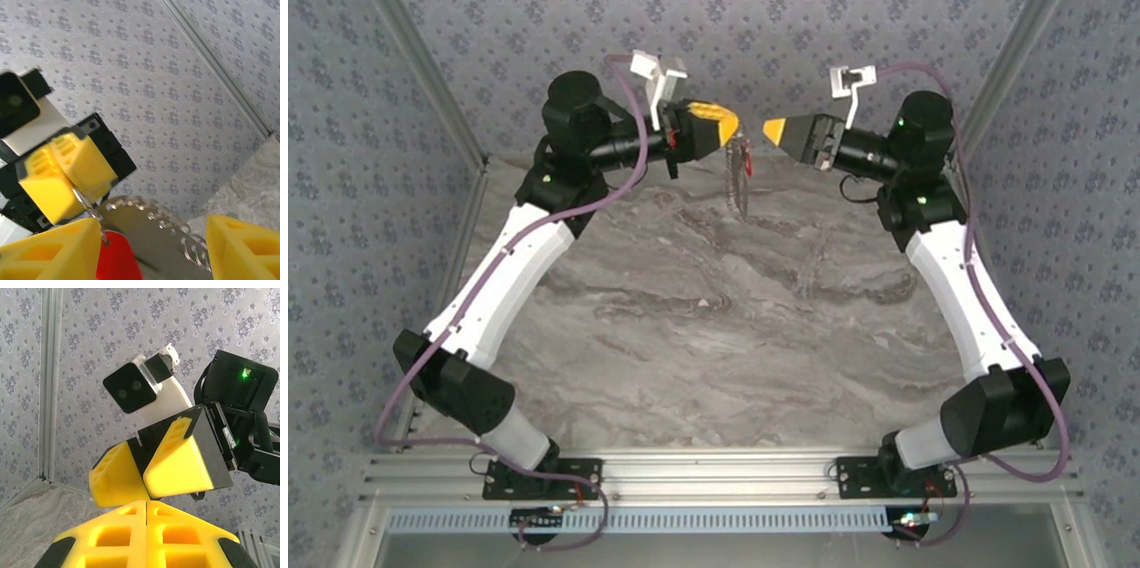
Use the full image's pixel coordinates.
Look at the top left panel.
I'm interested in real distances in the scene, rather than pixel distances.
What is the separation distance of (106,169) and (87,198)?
23mm

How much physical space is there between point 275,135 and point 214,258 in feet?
2.796

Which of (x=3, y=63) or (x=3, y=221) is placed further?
(x=3, y=63)

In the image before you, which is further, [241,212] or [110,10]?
[110,10]

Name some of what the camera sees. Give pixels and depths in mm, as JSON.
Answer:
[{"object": "red key", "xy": [116, 261], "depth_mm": 120}]

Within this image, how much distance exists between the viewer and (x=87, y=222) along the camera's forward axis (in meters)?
0.086

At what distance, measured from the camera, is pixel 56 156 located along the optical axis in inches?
5.79

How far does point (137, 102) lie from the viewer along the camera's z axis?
772mm

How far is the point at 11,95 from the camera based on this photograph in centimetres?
17.9

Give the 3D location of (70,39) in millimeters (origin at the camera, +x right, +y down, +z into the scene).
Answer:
(-212, -309, 705)

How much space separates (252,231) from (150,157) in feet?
2.419

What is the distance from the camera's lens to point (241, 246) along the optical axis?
0.209 feet

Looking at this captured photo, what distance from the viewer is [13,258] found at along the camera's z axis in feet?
0.209

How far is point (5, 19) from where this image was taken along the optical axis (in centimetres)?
66.5

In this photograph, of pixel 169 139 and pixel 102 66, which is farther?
pixel 169 139

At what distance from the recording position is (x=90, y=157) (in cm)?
14.3

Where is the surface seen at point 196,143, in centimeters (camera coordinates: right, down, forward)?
(20.8, 1.2, 83.3)

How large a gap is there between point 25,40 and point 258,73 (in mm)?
700
